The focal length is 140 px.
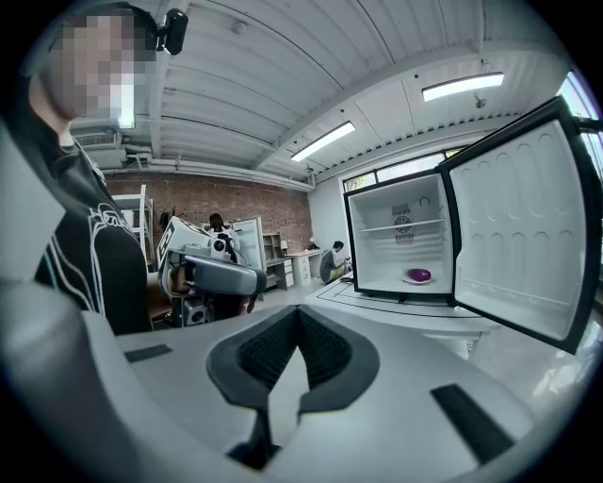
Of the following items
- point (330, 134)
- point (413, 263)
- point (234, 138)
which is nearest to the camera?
point (413, 263)

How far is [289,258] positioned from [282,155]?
2300 millimetres

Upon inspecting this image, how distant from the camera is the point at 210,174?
7.383 feet

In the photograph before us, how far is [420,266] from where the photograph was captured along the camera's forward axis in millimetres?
574

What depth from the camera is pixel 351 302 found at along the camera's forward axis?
0.589m

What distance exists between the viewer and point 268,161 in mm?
2673

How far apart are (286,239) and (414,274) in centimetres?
329.1

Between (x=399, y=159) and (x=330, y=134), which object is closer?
(x=330, y=134)

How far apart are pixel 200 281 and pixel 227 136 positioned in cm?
273.5

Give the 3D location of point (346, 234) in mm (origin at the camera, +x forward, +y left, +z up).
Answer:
(3634, -1189, 109)

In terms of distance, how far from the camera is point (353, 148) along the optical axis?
9.066ft

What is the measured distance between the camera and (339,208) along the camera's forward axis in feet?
12.128

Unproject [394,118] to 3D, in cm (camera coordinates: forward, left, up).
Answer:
(174.5, -160.4, 206.3)

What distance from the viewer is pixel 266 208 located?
334.1 centimetres

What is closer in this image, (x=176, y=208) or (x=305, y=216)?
(x=176, y=208)

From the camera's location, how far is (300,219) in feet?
13.367

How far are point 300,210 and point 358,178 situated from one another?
1.841 meters

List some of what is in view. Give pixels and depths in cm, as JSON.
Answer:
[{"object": "eggplant", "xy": [419, 275], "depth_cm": 47.4}]
